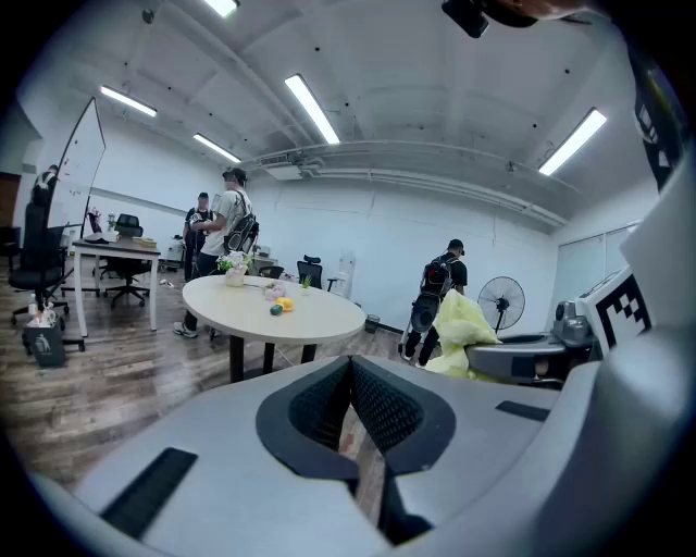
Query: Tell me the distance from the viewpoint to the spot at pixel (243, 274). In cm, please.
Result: 89
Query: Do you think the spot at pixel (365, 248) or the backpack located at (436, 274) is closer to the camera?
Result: backpack located at (436, 274)
